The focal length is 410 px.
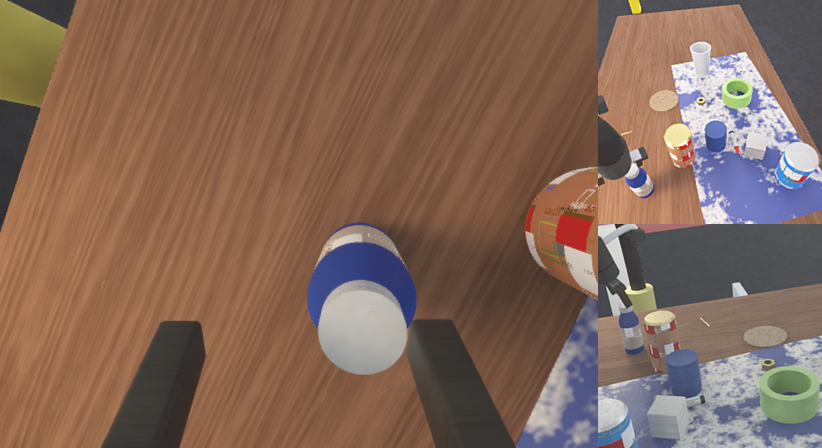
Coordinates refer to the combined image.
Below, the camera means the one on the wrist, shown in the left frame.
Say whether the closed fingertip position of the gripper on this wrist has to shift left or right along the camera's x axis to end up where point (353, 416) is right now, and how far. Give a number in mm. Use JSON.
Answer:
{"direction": "right", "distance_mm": 33}

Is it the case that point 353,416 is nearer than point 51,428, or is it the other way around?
point 353,416

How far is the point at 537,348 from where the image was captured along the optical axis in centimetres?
24.8

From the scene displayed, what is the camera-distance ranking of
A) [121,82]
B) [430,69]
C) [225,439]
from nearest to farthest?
[430,69], [121,82], [225,439]

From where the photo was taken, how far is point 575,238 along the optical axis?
182 millimetres

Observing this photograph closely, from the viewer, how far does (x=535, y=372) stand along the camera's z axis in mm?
250

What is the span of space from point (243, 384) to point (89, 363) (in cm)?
11.2

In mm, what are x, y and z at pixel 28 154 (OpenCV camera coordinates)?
(-181, -47, 277)

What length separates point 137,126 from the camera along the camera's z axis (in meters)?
0.264

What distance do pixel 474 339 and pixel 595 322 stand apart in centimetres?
6.8

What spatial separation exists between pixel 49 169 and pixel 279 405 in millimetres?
220

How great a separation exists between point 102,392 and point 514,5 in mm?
358

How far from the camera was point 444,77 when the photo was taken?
9.27 inches

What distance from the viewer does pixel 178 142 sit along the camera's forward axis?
262 millimetres

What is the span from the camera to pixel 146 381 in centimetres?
10.8

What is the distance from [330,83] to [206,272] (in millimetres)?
142

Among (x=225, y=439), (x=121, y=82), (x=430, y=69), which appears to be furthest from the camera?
(x=225, y=439)

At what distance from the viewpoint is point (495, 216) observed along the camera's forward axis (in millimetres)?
242

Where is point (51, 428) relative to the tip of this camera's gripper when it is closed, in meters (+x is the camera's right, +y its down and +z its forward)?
(-0.183, 0.113, 0.170)

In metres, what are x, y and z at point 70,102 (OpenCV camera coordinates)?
(-0.148, -0.079, 0.268)

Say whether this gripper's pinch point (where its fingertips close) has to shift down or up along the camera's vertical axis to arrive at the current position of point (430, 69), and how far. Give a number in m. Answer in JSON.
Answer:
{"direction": "up", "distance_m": 0.126}

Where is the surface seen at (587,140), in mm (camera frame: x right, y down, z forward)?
(160, -47, 230)

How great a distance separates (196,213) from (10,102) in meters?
0.952

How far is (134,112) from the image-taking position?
26.3 cm

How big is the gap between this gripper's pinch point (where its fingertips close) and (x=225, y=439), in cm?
19.6
